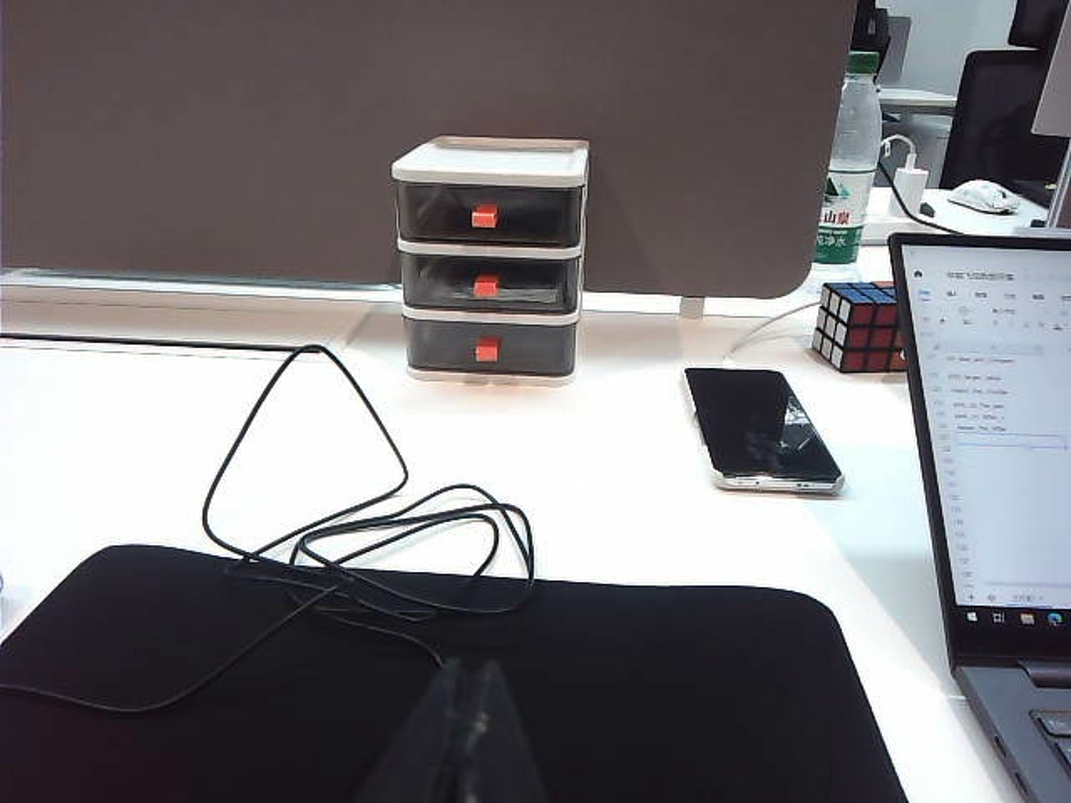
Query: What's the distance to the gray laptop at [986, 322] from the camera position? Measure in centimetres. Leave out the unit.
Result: 37
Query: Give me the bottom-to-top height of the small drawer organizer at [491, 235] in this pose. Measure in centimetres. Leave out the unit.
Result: 16
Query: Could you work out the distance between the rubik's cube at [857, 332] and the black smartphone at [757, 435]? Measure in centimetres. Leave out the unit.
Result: 17
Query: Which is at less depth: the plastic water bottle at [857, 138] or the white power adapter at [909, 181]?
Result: plastic water bottle
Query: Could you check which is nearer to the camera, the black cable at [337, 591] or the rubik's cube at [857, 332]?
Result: black cable
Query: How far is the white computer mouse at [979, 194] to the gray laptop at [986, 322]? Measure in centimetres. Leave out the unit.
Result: 94
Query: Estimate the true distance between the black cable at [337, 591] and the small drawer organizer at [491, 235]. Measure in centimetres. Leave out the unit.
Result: 30
